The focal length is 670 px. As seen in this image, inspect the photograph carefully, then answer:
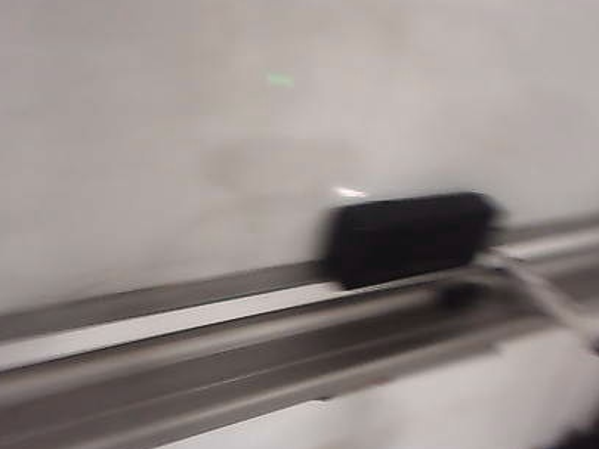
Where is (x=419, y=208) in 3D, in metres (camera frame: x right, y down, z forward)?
(0.078, -0.010, 0.433)

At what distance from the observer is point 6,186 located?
309 mm

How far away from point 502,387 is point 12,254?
1164 mm

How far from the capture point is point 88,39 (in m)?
0.288

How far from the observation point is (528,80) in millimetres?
428

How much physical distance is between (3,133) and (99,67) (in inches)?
1.99

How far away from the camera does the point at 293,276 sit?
427 mm

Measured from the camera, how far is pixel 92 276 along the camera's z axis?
0.361 metres

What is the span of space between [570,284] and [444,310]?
12.5 centimetres

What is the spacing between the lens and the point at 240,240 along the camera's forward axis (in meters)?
0.394

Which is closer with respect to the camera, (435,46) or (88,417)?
(88,417)

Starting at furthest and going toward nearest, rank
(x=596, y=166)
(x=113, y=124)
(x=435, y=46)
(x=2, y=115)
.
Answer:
(x=596, y=166) > (x=435, y=46) > (x=113, y=124) > (x=2, y=115)

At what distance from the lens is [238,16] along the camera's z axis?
31.4 cm

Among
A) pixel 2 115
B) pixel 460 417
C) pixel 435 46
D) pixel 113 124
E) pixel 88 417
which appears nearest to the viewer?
pixel 2 115

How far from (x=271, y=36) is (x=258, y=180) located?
8.3 cm

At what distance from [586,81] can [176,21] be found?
29.1 cm

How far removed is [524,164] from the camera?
0.477 m

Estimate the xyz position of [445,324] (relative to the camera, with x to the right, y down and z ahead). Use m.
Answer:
(0.101, 0.069, 0.459)

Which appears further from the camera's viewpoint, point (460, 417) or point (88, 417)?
point (460, 417)

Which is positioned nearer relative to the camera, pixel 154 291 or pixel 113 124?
pixel 113 124

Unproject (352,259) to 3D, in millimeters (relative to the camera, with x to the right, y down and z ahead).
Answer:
(33, 21, 409)

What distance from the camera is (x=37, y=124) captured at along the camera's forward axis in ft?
0.983

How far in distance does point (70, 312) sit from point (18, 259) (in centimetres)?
4.6
